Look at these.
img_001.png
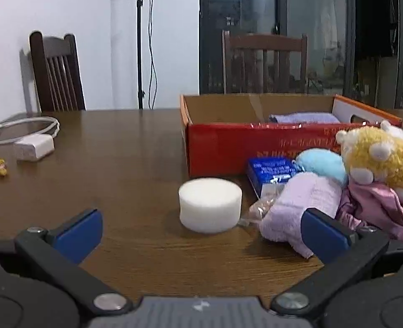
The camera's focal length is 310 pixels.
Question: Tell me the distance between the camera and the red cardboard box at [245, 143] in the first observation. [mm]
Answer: 382 millimeters

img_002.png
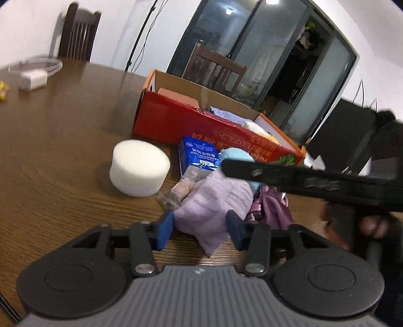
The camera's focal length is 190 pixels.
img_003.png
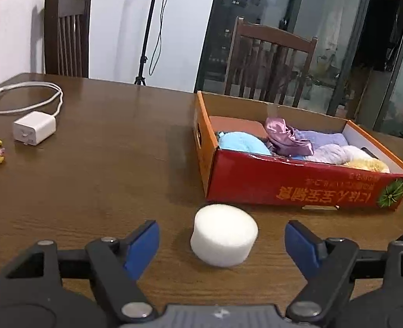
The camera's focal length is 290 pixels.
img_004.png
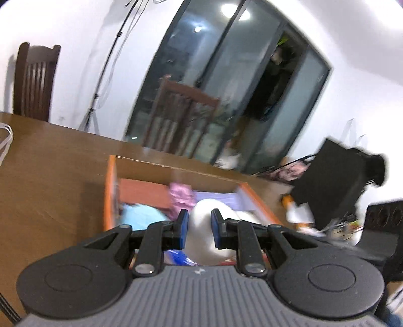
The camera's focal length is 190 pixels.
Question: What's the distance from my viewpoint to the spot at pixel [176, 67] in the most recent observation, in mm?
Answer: 1735 millimeters

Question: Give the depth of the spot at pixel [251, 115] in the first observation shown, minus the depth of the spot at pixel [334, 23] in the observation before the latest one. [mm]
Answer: -1324 millimeters

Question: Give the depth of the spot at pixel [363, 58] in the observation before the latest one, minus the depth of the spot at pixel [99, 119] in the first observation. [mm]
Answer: 1723 millimeters

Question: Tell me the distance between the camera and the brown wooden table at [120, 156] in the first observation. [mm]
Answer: 470 millimeters

